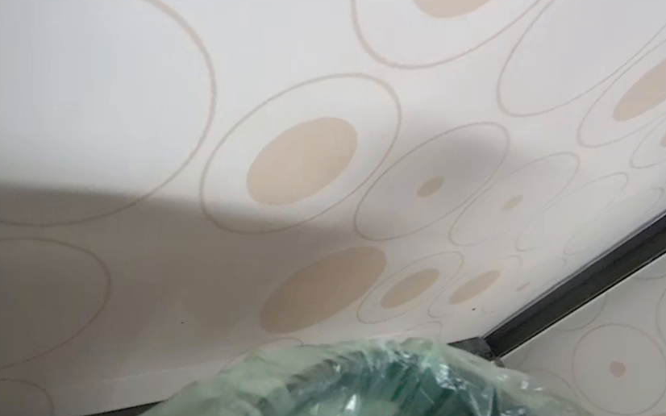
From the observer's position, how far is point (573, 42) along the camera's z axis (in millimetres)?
300

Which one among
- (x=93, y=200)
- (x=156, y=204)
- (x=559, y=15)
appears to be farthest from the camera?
(x=559, y=15)

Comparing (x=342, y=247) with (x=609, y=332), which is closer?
(x=342, y=247)

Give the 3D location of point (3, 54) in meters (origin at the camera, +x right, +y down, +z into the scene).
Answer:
(-0.095, -0.041, 0.154)

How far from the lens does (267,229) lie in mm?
299

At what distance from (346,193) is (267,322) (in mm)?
135

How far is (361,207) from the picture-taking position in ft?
1.097

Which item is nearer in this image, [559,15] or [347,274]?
[559,15]

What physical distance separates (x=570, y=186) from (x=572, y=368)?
1.142 ft

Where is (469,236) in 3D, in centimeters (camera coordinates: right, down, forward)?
(10.9, 2.5, 45.5)

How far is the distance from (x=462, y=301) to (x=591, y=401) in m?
0.255

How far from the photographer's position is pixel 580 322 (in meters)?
0.717

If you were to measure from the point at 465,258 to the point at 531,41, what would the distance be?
0.790 feet

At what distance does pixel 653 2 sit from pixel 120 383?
0.372 metres

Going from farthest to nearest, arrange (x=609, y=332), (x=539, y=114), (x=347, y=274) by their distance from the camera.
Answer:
(x=609, y=332) → (x=347, y=274) → (x=539, y=114)

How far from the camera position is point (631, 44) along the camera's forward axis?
0.329 metres

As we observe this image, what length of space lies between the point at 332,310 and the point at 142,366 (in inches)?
6.26

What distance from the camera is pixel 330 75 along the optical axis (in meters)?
0.231

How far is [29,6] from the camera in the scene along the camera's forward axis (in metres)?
0.148

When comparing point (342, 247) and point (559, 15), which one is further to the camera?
point (342, 247)

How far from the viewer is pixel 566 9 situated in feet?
0.903

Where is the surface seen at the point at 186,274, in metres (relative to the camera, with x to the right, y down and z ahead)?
(-0.083, 0.036, 0.295)

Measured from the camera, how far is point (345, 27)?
0.705 ft
